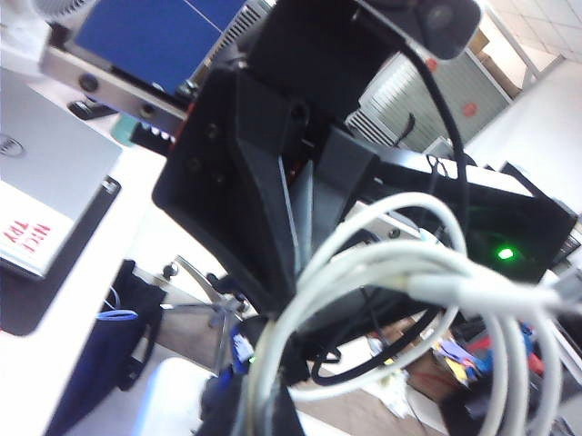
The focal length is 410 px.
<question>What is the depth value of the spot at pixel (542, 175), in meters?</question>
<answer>Somewhere near 4.42 m.</answer>
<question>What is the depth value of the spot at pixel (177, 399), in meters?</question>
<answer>About 0.46 m from the camera.</answer>
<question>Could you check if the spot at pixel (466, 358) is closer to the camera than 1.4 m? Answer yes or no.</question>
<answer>no</answer>
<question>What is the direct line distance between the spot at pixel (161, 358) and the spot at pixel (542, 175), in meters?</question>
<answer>~4.42 m</answer>
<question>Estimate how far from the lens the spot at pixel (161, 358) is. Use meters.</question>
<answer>The spot at pixel (161, 358) sits about 1.36 m away.</answer>
